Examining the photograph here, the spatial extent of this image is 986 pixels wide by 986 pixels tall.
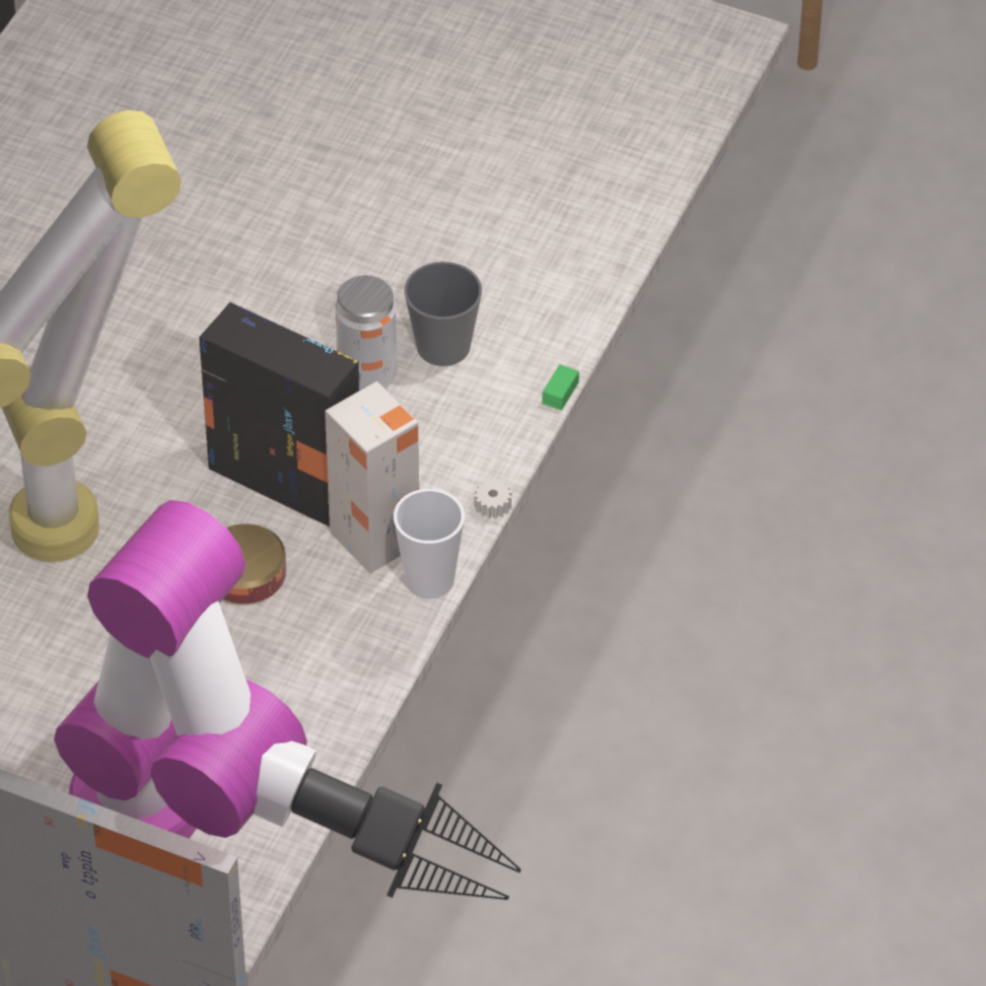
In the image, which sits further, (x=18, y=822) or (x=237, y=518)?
(x=237, y=518)

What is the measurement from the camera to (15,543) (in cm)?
438.6

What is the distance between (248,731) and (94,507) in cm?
60.0

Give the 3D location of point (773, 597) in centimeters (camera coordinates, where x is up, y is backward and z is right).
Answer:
(-12.9, -528.8, 34.8)

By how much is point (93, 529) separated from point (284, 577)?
20.4 centimetres

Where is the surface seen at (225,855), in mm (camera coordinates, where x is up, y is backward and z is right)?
(-329, -3870, -243)

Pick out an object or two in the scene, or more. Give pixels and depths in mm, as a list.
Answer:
- cup [443,311]: 4571 mm
- block [560,387]: 4507 mm

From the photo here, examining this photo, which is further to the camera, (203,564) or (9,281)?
(9,281)

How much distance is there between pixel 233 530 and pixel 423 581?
0.205 meters

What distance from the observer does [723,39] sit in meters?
4.874

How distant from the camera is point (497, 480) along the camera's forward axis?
14.521 ft

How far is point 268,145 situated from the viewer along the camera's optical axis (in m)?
4.763

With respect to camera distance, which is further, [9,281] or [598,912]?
[598,912]

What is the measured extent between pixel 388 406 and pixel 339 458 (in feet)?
0.254

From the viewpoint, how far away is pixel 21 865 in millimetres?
4003

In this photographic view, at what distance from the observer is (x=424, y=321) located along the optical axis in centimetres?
449.0

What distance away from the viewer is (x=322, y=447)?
4.313 metres

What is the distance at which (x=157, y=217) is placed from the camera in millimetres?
4691
